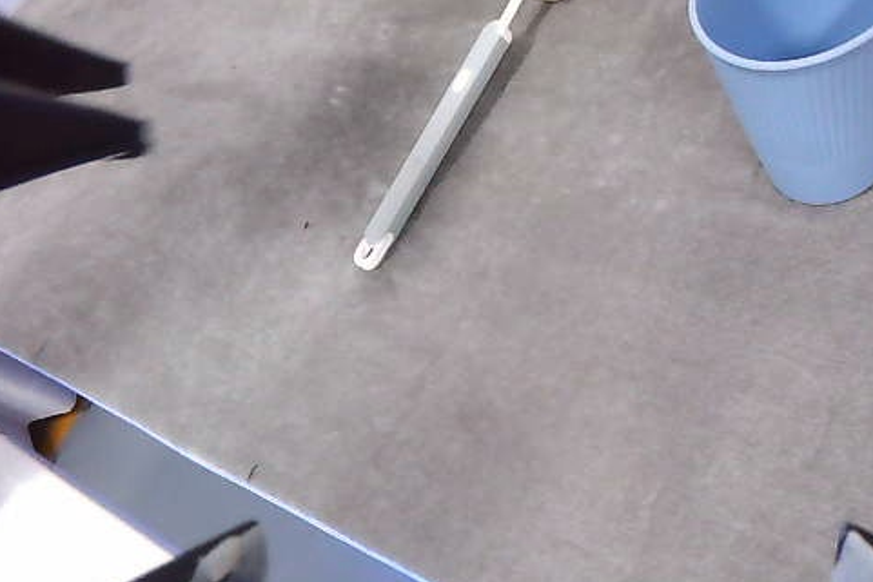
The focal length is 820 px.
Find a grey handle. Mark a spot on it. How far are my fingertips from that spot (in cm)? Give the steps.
Where the fingertips would meet: pixel (554, 543), depth ≈ 13.4 cm
Grey handle: pixel (487, 53), depth ≈ 48.2 cm
Ahead = object depth - fingertip depth = 48.2 - 13.4 = 34.8 cm
Right of the fingertips ≈ -4.0 cm
Down from the fingertips ≈ -22.1 cm
Total distance = √(ahead² + right² + down²) = √(34.8² + (-4.0)² + (-22.1)²) = 41.4 cm
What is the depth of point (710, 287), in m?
0.387
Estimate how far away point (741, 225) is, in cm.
39.4
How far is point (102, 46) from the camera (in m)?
0.680
